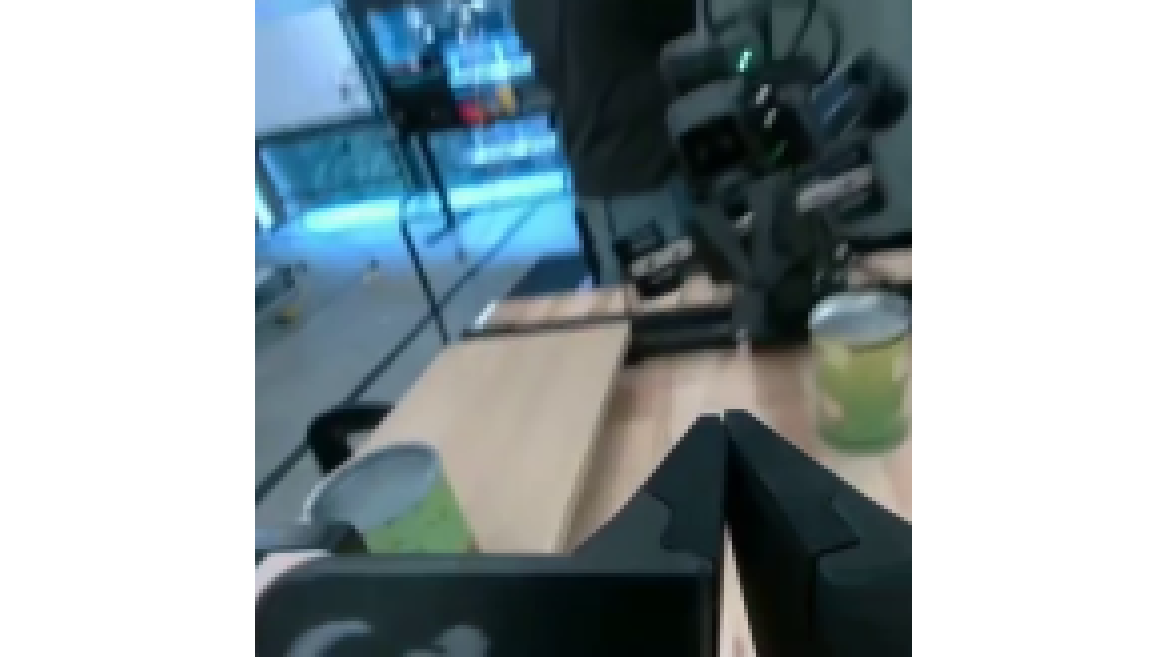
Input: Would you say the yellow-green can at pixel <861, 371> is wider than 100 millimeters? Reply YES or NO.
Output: NO
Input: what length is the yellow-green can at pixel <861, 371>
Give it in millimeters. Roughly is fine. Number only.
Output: 116
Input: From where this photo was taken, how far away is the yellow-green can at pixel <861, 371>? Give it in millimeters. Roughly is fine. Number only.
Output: 397
